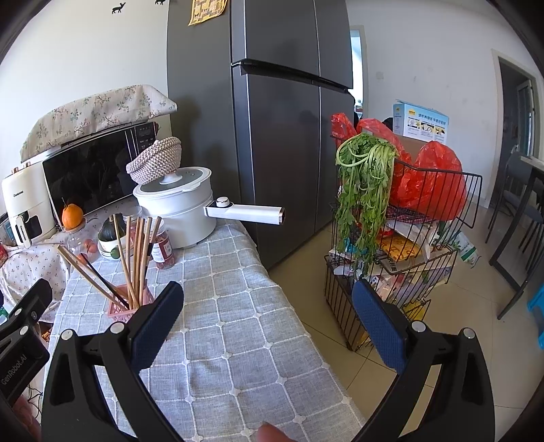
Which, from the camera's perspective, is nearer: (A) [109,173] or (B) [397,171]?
(B) [397,171]

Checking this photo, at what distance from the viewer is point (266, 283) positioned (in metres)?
0.444

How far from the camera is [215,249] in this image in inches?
21.80

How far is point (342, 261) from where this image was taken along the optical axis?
22.45 inches

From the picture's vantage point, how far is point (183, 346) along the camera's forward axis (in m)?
0.305

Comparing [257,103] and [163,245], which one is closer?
[163,245]

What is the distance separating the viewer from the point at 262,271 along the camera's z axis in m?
0.477

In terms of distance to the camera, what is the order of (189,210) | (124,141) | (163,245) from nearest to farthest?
(163,245) < (189,210) < (124,141)

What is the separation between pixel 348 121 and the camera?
42.7 cm

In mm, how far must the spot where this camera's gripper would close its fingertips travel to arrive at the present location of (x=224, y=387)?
248

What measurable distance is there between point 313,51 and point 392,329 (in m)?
0.959

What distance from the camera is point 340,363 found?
528mm

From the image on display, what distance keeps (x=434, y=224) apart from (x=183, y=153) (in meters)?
1.009

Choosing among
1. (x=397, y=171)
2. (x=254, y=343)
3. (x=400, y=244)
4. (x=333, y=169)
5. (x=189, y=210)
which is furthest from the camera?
(x=333, y=169)

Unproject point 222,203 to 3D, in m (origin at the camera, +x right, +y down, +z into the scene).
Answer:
(-0.117, -0.054, 0.532)

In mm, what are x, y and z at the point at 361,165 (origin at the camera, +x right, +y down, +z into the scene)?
(146, -93, 293)

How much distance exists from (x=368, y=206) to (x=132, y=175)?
59.1cm

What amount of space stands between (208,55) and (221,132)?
0.312 metres

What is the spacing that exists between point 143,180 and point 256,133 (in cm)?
35.5

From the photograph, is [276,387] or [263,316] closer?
[276,387]

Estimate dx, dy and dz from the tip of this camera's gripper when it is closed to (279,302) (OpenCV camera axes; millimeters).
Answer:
(23, 118, 267)

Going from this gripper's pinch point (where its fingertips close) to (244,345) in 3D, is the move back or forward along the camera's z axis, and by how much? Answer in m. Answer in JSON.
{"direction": "forward", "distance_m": 0.183}

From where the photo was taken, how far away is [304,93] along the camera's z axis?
688 millimetres

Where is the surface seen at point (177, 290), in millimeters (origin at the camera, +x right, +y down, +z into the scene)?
(-45, 33, 94)

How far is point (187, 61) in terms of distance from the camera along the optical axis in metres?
0.628

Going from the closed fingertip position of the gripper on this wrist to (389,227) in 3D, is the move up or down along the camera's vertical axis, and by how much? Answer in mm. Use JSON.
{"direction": "up", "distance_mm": 31}

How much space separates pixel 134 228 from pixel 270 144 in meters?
0.484
